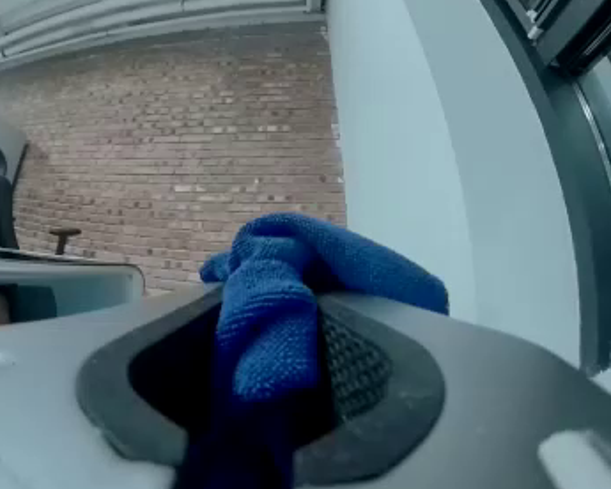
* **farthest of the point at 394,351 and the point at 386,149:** point at 386,149
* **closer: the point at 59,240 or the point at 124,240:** point at 59,240
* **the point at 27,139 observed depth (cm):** 143
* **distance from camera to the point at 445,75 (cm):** 44
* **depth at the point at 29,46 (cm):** 124
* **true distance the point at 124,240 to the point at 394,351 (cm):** 177
